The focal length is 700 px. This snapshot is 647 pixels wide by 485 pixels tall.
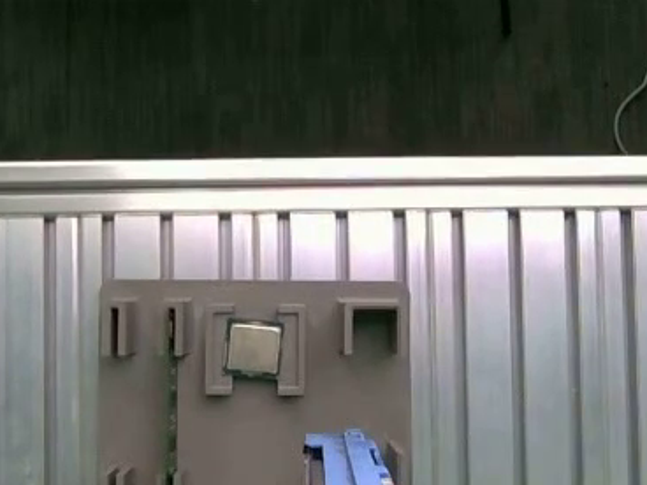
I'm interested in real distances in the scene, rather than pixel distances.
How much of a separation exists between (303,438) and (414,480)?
0.268 feet

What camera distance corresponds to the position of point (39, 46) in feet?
4.300

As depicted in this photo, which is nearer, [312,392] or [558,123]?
[312,392]

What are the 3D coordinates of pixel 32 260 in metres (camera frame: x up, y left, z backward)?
(-0.013, 0.196, -0.466)

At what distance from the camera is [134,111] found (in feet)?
4.285

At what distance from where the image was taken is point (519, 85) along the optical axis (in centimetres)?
133.8

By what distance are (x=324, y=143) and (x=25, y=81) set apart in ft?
1.862

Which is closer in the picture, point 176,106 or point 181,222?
point 181,222

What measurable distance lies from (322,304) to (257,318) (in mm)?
44

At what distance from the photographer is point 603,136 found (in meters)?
1.337

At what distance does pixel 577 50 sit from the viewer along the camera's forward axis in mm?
1351

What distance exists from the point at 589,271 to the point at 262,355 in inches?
9.17

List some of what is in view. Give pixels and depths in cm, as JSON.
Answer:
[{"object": "grey fixture plate", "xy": [252, 436], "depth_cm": 45.0}]

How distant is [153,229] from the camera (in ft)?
1.546

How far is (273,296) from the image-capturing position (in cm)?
46.0

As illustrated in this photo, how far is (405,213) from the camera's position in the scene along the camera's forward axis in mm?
482

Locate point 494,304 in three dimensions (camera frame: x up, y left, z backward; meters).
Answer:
(-0.043, -0.118, -0.477)

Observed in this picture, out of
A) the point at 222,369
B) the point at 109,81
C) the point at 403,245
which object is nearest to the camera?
the point at 222,369
